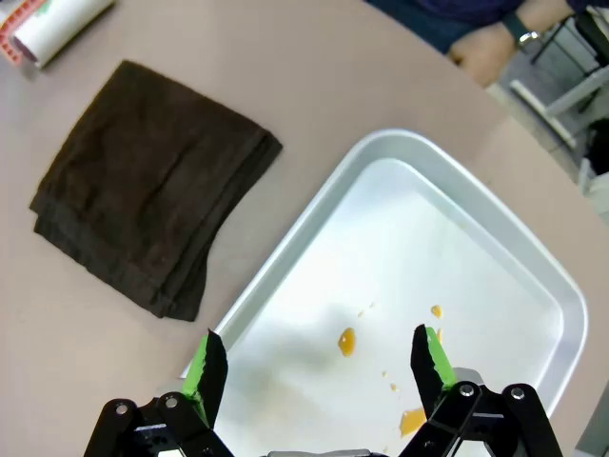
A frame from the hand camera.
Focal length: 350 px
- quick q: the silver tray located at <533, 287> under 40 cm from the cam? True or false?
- True.
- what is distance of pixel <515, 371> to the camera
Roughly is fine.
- About 26 cm.
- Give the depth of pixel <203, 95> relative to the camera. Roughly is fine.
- About 25 cm.
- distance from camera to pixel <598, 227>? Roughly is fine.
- About 30 cm.
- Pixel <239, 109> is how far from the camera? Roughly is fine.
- About 26 cm.
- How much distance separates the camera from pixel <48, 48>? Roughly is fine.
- About 23 cm.
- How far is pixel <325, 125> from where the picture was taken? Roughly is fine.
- About 27 cm.
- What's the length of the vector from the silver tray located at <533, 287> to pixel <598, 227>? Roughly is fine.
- About 14 cm.
